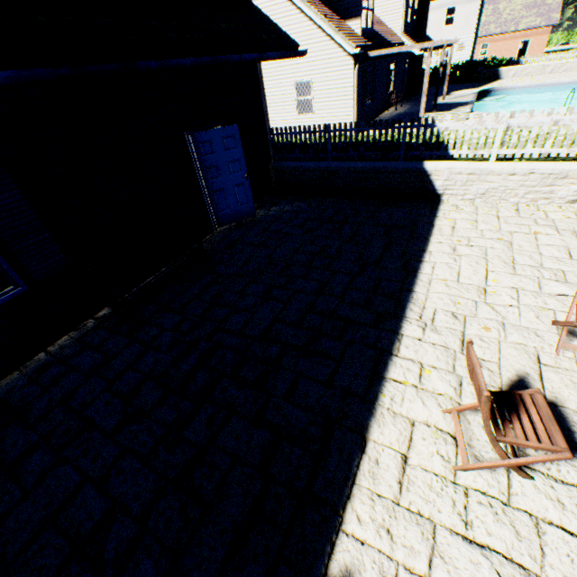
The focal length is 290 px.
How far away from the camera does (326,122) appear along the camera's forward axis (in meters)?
15.0

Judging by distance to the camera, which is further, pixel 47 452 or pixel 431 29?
pixel 431 29

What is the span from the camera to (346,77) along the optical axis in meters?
13.5

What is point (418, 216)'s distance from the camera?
6.62 metres

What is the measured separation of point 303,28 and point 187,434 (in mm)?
16822

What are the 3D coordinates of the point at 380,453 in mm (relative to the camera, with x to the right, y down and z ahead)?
(895, 1594, 2795)

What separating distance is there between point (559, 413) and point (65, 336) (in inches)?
265

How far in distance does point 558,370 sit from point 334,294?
288 cm

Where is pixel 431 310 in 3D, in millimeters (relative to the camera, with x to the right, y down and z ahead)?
(2088, 323, 4215)

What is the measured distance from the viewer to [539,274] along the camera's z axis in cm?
454

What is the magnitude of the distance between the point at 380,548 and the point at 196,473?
1748 mm

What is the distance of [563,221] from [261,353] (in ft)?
21.1

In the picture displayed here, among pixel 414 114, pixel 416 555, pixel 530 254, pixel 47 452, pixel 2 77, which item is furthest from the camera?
pixel 414 114

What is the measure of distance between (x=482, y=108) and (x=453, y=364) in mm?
25699

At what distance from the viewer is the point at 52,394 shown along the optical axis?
3.88 metres

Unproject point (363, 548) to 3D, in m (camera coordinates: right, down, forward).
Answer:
(0.59, 2.04, 2.27)

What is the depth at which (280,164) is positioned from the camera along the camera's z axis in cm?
875

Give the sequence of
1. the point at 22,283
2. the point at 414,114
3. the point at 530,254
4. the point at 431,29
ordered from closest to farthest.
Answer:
the point at 22,283, the point at 530,254, the point at 414,114, the point at 431,29

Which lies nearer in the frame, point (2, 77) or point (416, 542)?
point (416, 542)

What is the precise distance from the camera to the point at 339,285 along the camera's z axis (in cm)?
497

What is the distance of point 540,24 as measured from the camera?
132 feet

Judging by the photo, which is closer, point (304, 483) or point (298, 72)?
point (304, 483)

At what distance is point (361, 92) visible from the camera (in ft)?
48.1
